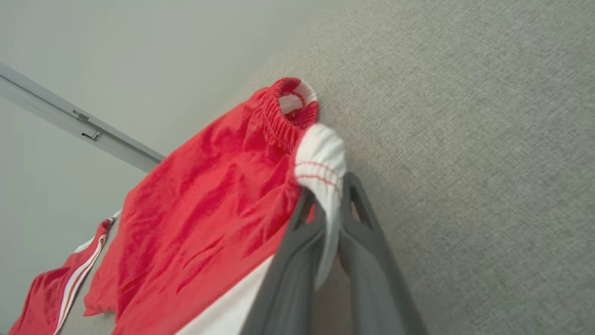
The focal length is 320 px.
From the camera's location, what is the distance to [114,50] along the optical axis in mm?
663

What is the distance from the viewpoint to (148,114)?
76.3cm

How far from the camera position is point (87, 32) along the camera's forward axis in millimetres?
634

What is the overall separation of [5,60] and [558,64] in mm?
872

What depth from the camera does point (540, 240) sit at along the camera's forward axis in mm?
116

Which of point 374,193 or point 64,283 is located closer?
point 374,193

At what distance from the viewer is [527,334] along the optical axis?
111 millimetres

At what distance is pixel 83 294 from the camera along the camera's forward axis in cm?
40.9

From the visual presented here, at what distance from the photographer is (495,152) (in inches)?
5.43

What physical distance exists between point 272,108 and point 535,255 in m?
0.155

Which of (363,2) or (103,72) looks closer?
(363,2)

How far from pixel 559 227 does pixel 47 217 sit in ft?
3.537

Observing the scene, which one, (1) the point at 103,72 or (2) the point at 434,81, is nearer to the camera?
(2) the point at 434,81

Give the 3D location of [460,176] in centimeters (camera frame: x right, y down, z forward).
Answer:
(7.7, 0.4, 14.5)

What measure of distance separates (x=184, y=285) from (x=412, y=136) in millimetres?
175

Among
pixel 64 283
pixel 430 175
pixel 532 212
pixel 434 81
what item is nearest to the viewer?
pixel 532 212

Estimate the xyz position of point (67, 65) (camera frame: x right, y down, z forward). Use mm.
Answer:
(-468, -208, 665)

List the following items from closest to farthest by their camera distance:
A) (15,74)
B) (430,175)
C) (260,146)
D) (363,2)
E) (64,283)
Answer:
(430,175) < (260,146) < (363,2) < (64,283) < (15,74)

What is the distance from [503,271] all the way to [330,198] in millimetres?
88

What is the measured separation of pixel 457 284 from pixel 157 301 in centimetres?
19.9

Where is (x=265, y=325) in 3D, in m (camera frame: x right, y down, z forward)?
(-0.006, 0.029, 0.059)

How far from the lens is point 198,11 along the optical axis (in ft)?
2.112

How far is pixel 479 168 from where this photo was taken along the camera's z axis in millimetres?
141
